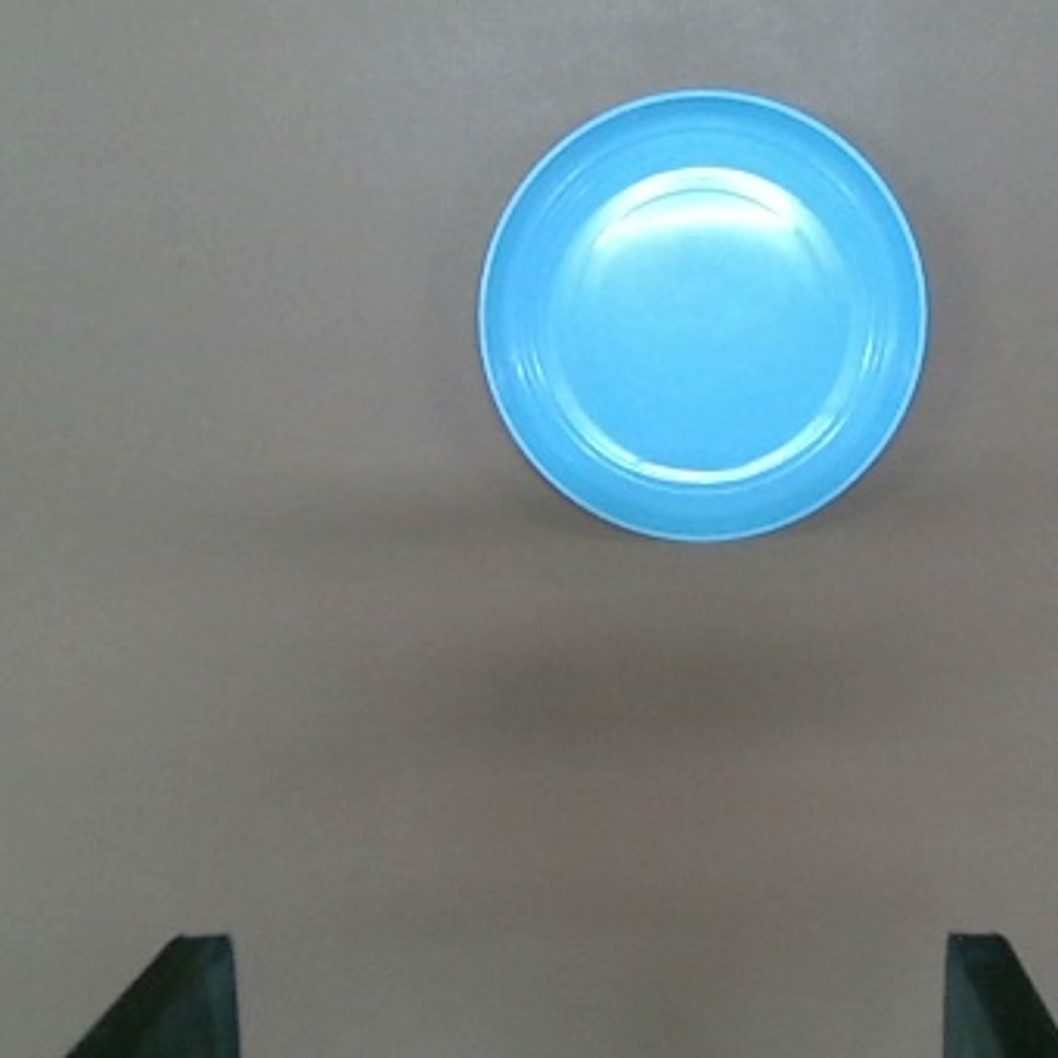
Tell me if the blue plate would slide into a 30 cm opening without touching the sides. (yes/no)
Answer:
yes
